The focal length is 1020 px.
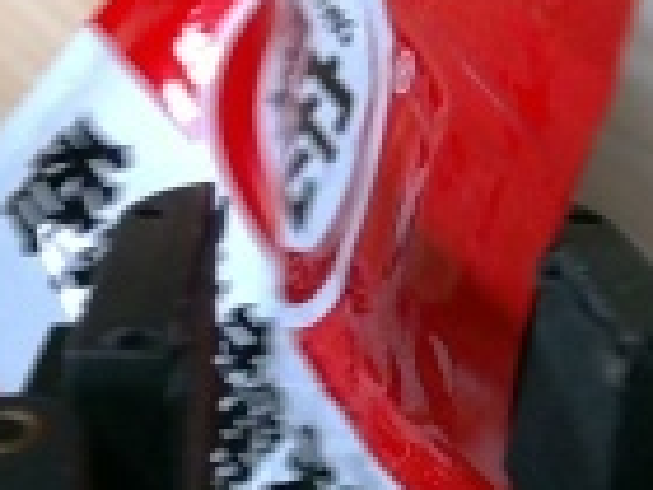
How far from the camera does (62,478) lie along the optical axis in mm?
65

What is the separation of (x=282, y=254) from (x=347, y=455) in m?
0.035

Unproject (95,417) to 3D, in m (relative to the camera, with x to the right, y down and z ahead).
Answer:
(-0.017, 0.013, 0.074)

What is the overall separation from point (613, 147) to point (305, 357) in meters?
0.059

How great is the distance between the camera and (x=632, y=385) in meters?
0.075

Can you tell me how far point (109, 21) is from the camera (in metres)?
0.209

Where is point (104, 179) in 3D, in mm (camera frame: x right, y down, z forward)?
(-43, -13, 192)

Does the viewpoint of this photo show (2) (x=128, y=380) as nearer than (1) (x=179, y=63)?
Yes

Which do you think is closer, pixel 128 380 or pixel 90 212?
pixel 128 380

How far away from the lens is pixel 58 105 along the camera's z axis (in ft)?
0.681

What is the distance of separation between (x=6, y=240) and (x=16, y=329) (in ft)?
0.065

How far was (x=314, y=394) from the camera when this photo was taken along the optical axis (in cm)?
16.1

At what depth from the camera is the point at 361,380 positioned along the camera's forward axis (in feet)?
0.515

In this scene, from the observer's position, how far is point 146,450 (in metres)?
0.075

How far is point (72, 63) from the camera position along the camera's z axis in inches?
8.31

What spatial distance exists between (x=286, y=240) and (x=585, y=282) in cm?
8.8

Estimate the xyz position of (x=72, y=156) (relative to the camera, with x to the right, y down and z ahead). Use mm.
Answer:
(-50, -18, 197)

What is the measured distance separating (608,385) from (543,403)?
1.5cm

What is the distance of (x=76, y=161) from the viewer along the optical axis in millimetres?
196

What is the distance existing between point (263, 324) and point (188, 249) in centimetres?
8.0
